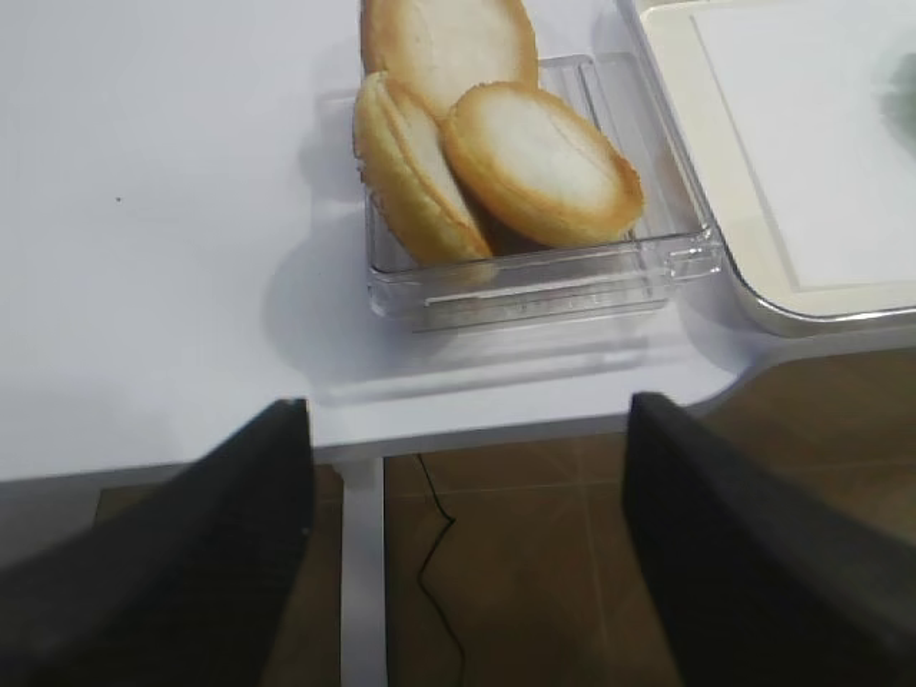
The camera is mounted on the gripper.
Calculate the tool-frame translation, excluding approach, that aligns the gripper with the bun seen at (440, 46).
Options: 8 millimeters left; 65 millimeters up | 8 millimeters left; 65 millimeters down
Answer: 8 millimeters left; 65 millimeters up
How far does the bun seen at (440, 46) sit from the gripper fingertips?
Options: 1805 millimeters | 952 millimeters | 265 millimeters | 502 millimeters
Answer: 265 millimeters
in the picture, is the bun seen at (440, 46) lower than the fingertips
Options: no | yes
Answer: no
